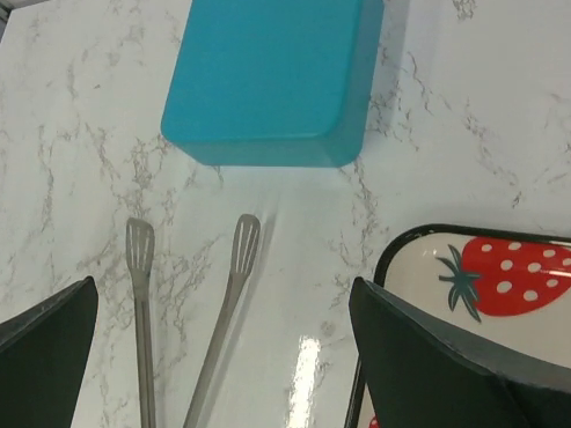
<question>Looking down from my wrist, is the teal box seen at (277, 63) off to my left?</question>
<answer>No</answer>
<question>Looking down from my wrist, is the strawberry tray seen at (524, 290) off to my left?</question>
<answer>No</answer>
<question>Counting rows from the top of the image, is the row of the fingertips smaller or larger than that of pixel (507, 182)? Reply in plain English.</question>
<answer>The row number is larger for the fingertips.</answer>
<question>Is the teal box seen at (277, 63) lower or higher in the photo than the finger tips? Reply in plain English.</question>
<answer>The teal box seen at (277, 63) is higher in the photo.</answer>
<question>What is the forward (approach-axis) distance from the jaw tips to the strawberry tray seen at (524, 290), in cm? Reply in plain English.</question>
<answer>Along where the gripper points, the separation between its tips and the strawberry tray seen at (524, 290) is 9 cm.</answer>
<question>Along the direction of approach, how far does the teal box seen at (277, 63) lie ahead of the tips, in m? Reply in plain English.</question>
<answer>The forward distance from the fingertips along the gripper's axis to the teal box seen at (277, 63) is 0.28 m.</answer>
